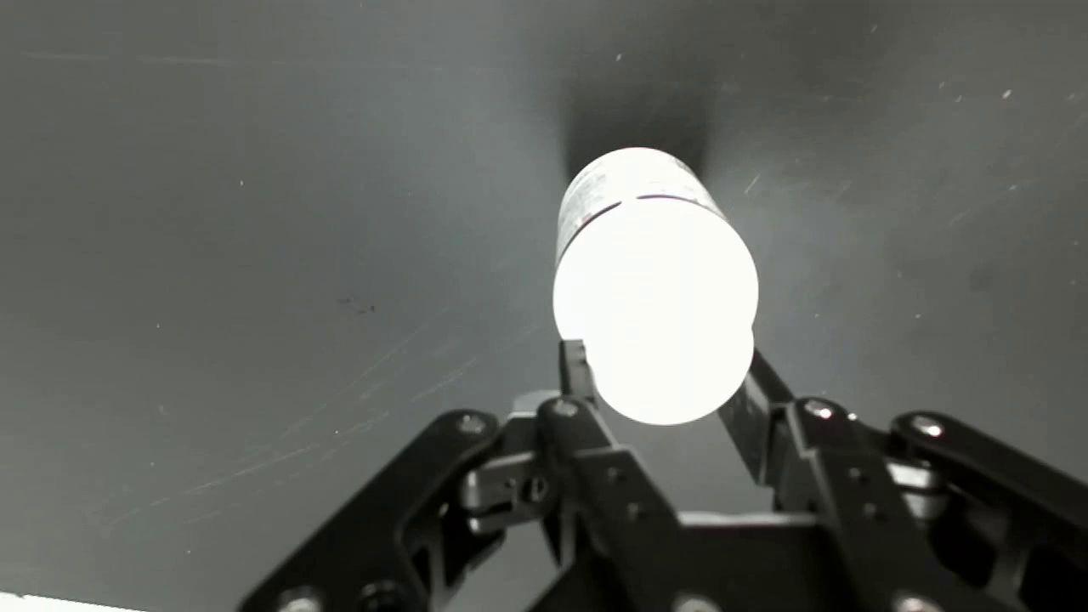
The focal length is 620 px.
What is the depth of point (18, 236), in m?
0.327
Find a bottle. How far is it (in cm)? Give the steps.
Location: (655, 291)
Edges: (571, 338), (736, 232)
Size in pixels = √((736 − 571)² + (338 − 232)²) = 196 px
True size ≈ 4.7 cm
Depth = focal length × true size / size in pixels = 620 × 4.7 / 196 = 14.9 cm
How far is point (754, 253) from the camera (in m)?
0.264
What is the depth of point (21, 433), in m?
0.401
